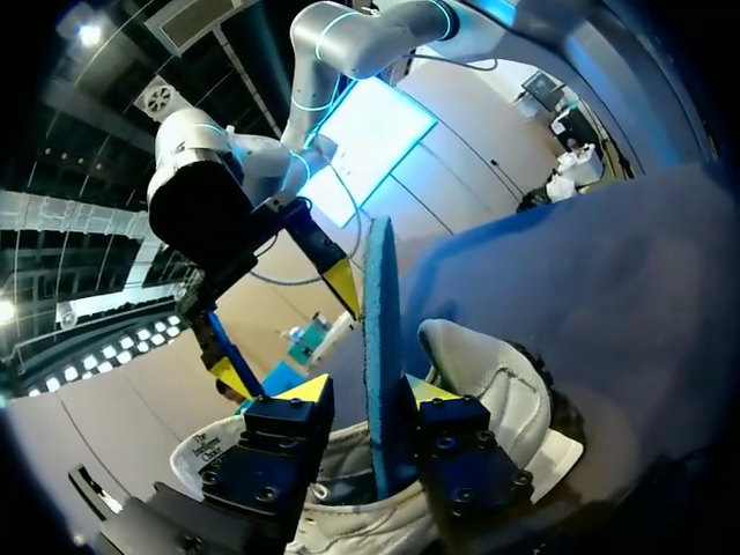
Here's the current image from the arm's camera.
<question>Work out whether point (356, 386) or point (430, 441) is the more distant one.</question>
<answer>point (356, 386)</answer>
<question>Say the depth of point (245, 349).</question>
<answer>2.52m</answer>
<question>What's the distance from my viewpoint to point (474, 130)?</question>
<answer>1.93m</answer>
